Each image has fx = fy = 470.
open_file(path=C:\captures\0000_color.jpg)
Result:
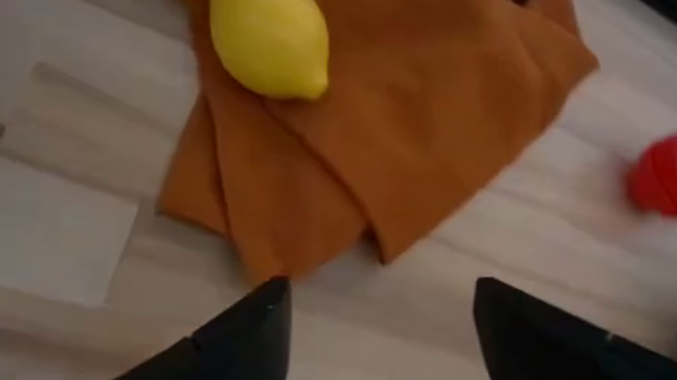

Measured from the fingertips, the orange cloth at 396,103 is 0.114 meters away.
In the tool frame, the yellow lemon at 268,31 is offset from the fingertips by 0.037 meters to the left, 0.063 meters up and 0.087 meters forward.
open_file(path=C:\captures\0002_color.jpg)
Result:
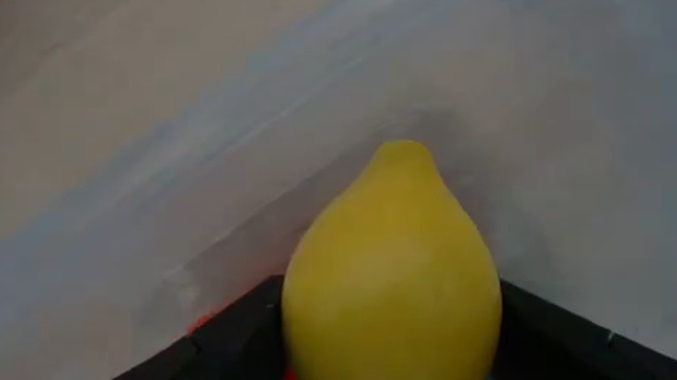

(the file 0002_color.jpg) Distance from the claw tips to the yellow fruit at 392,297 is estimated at 0.032 meters.
